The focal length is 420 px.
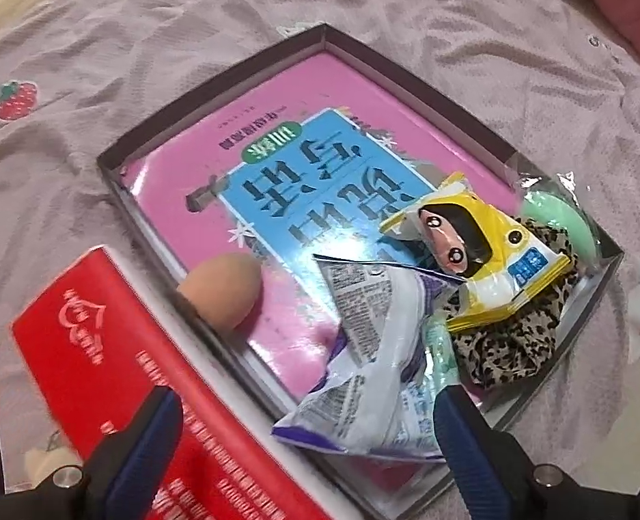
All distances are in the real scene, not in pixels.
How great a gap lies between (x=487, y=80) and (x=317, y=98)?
0.150 metres

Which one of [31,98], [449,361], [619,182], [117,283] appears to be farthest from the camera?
[31,98]

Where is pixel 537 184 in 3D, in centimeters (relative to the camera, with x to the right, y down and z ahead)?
(14.1, -5.0, 24.3)

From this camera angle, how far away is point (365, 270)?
187mm

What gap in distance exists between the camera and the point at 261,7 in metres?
0.371

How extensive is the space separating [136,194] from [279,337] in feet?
0.487

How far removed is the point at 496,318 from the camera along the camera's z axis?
210 millimetres

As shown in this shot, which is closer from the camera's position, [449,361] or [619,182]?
[449,361]

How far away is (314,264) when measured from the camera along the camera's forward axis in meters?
0.259

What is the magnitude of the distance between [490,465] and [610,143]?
1.106ft

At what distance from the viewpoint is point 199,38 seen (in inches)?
14.33

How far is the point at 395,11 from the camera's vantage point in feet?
1.183

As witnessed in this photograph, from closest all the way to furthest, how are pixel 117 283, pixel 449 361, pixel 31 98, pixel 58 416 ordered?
pixel 58 416 → pixel 117 283 → pixel 449 361 → pixel 31 98

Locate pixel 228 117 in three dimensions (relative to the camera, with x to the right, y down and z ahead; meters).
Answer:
(-0.071, -0.112, 0.311)

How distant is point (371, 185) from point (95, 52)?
0.340 meters

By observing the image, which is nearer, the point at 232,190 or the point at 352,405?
the point at 352,405

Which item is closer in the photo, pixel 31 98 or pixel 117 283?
pixel 117 283

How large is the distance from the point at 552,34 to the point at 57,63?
21.39 inches

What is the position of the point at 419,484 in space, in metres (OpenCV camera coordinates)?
(0.053, 0.117, 0.193)

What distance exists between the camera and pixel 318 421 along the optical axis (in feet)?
0.544

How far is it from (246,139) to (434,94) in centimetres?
14.5

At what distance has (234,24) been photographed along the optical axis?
0.372 m

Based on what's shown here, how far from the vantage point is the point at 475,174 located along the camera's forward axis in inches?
11.35
